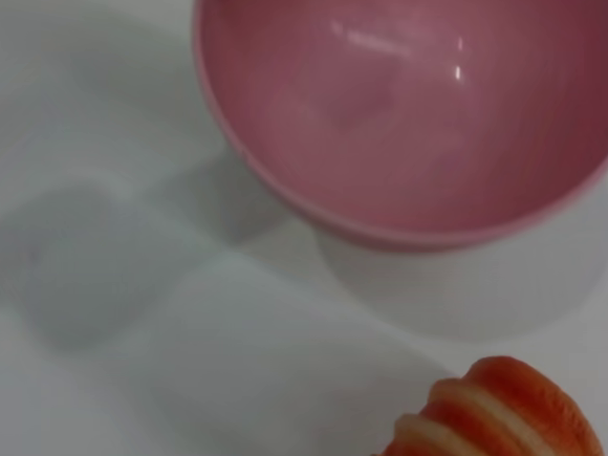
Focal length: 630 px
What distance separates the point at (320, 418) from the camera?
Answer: 24.8 cm
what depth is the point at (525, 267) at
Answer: 28.9 cm
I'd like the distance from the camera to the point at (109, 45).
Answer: 40.0 cm
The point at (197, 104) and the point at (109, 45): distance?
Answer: 8.1 cm
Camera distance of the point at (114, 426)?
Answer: 24.9 cm
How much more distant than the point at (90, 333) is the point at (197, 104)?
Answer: 9.0 cm
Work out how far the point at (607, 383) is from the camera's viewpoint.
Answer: 25.5 cm
